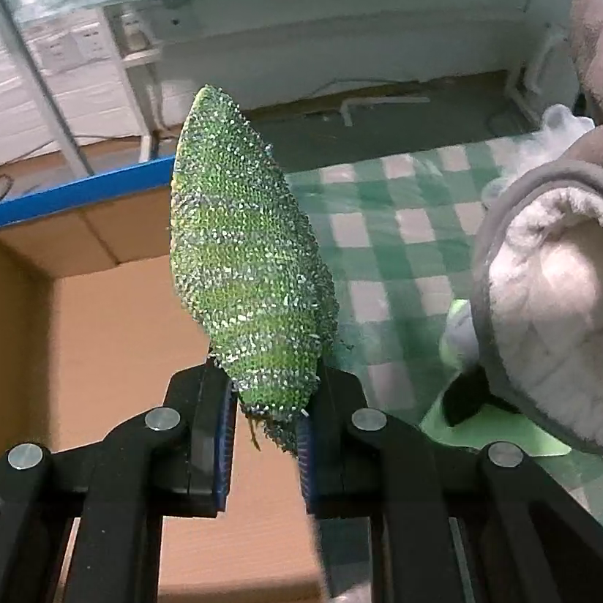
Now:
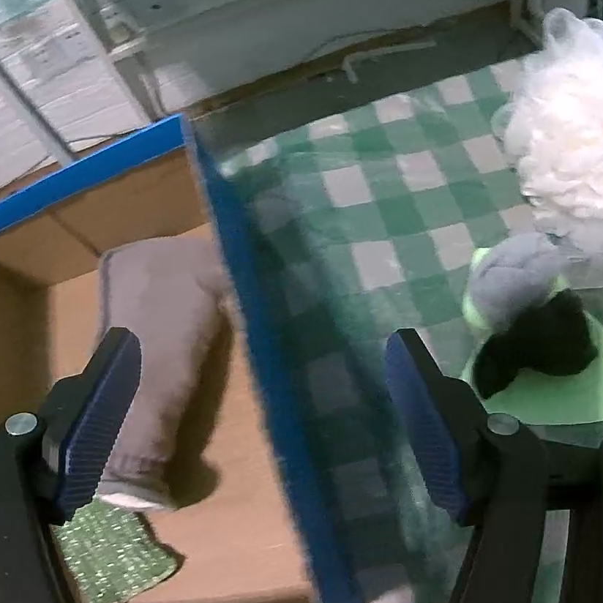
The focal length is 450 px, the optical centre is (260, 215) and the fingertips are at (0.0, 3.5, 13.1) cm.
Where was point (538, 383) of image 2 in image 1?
[498, 417]
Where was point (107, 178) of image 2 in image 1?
[138, 190]
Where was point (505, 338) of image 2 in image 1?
[472, 377]
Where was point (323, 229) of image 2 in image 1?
[326, 265]
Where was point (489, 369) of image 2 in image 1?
[457, 402]
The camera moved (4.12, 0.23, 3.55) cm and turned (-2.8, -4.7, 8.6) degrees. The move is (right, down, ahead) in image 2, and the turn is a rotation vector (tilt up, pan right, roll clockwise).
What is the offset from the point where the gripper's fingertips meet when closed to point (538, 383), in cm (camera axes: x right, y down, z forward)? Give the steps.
Same point in image 1: (498, 417)
Lens distortion: noticeable, but triangulation still works here
With the camera's turn undone = (498, 417) rotated by (2.8, 4.7, -8.6) degrees = (570, 359)
Shift in x = 570 - 538 = 32 px
Pixels from centre = 570 - 260 = 310 px
Depth = (focal length * move right - pixels from centre * move ahead) / shift = (450 * 4.12 - 310 * 3.55) / 32 = (1854 - 1100.5) / 32 = 753.5 / 32 = 23.5 cm
Right of the camera ≈ 18.0 cm
Down from the camera ≈ 10.7 cm
Offset = (right, down, depth) - fingertips = (18.0, 10.7, 23.5) - (0.0, 3.5, 13.1) = (18.0, 7.2, 10.4) cm
Between the fingers? no
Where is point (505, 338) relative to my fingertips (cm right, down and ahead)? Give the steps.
Same point in image 1: (472, 377)
Lens distortion: too large to triangulate
Depth ≈ 22.9 cm
Right of the camera ≈ 14.4 cm
Down from the camera ≈ 7.2 cm
Offset = (right, down, depth) - fingertips = (14.4, 7.2, 22.9) - (0.0, 3.5, 13.1) = (14.4, 3.7, 9.8) cm
Between the fingers? no
